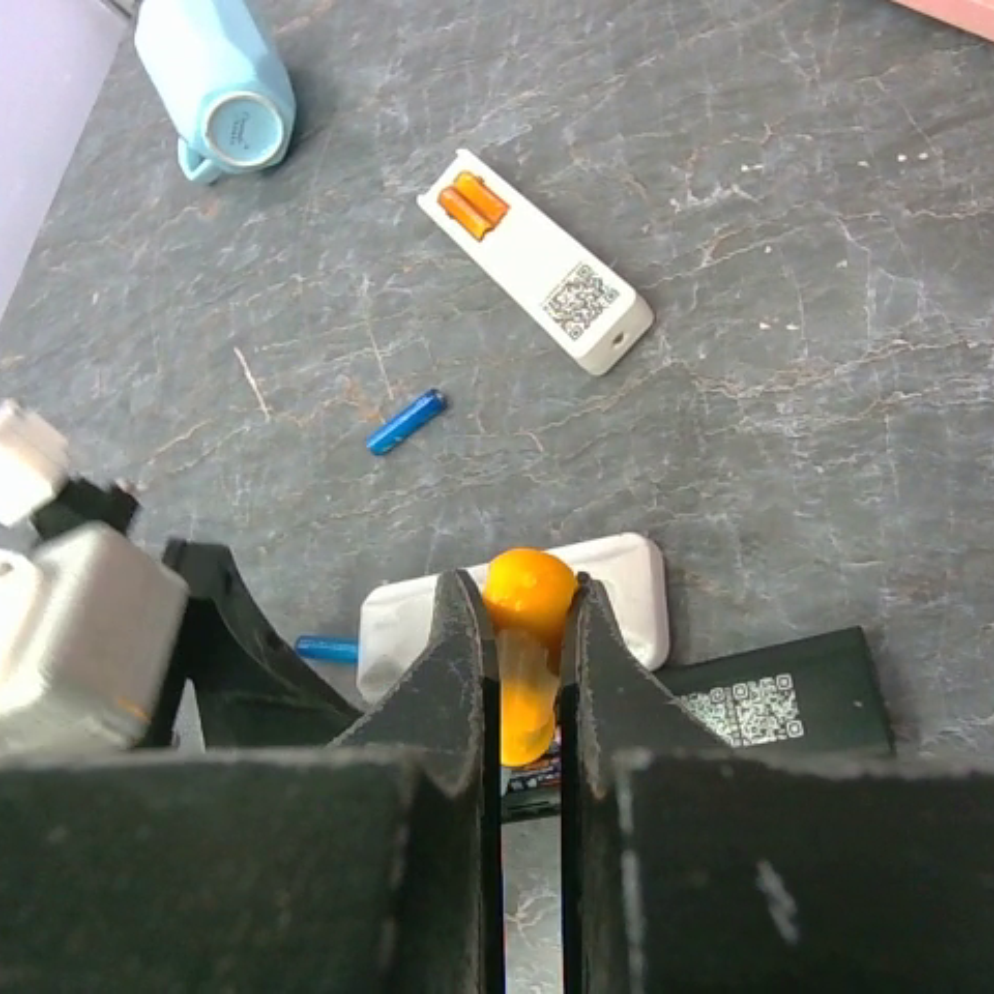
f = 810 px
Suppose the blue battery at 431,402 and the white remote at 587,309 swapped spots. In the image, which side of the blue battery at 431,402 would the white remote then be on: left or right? Left
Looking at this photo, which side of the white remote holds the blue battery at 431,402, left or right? Left
